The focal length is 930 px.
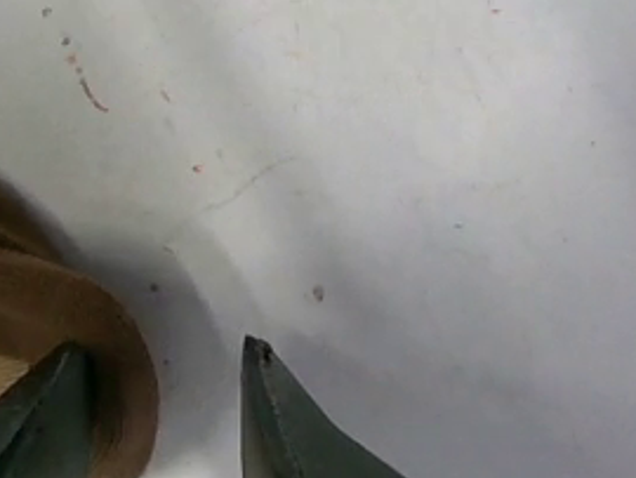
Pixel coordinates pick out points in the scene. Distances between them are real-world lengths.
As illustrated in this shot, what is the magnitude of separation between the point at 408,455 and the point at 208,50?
0.246 feet

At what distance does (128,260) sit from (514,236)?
67 mm

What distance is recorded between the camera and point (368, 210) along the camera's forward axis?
13.9 centimetres

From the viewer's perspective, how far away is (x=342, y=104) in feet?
0.43

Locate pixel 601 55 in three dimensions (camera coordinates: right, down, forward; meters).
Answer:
(0.034, -0.022, 0.117)

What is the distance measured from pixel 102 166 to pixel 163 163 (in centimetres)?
1.2

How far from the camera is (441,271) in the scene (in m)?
0.14

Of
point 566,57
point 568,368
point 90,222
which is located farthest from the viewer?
point 90,222

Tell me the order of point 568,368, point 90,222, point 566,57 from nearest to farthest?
point 566,57 → point 568,368 → point 90,222

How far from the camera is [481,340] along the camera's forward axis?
14.3cm

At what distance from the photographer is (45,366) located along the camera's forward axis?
0.427ft

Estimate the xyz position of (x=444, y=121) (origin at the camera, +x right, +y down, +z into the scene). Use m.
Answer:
(0.017, -0.016, 0.128)

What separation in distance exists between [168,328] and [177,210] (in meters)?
0.03

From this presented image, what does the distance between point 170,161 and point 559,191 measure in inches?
2.34

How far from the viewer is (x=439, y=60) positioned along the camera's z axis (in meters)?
0.12

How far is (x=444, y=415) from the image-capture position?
0.15 m

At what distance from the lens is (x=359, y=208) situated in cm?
14.0

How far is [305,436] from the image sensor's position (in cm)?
10.3

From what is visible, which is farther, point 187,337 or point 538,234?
point 187,337

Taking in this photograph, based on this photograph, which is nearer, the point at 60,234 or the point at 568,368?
the point at 568,368

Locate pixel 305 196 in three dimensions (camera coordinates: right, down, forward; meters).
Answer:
(-0.002, -0.006, 0.142)

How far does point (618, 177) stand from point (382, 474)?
0.174 feet

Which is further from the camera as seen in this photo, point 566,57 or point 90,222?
point 90,222
